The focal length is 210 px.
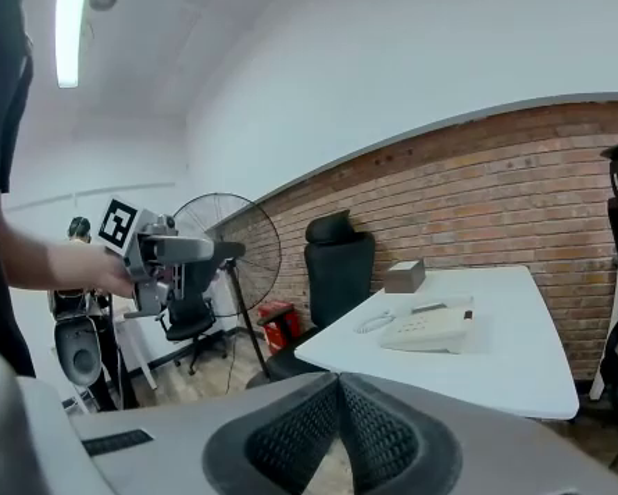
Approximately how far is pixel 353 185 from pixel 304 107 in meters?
0.615

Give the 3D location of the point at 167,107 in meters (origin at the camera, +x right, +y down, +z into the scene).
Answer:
(-2.093, -2.047, 2.554)

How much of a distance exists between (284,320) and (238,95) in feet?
6.713

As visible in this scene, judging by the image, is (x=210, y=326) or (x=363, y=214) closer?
(x=363, y=214)

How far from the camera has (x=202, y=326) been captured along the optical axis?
211.4 centimetres

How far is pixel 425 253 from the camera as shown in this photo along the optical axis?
1.019 m

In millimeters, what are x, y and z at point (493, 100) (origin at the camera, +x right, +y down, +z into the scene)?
(723, -629, 581)

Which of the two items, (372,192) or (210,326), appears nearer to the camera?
(372,192)

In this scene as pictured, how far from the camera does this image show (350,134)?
1086 millimetres

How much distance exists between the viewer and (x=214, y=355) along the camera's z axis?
2267 millimetres

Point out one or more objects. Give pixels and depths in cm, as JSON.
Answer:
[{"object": "telephone", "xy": [427, 328], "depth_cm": 38.2}]

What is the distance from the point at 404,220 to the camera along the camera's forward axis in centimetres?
107.8

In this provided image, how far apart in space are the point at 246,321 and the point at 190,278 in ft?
4.234

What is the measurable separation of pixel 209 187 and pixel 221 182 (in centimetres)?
37.2

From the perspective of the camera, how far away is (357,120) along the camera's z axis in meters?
1.041

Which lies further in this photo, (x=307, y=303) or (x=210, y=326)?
(x=210, y=326)

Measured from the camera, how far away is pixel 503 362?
0.255 metres

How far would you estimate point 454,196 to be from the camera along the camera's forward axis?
875 millimetres
